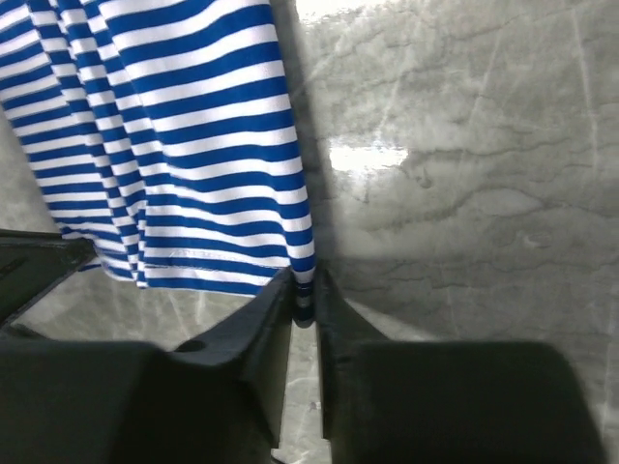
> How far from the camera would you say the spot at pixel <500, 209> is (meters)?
0.104
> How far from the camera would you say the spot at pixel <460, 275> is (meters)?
0.119
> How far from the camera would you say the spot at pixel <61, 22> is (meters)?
0.157
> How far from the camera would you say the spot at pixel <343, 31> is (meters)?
0.105
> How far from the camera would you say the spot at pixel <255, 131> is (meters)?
0.128
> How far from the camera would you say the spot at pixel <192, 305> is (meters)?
0.216
